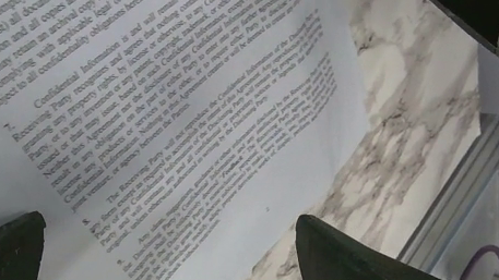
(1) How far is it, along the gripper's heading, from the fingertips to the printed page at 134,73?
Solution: 5.3 centimetres.
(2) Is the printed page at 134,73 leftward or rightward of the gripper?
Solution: Hmm, left.
